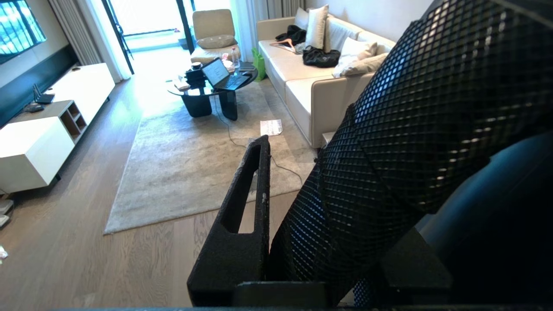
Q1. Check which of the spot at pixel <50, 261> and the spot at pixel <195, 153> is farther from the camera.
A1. spot at pixel <195, 153>

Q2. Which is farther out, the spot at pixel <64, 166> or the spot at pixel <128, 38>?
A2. spot at pixel <128, 38>

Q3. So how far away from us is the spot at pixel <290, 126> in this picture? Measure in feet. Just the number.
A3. 9.2

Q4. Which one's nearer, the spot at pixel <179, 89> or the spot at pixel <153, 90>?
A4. spot at pixel <179, 89>

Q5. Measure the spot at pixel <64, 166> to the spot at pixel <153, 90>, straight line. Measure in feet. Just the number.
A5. 5.6

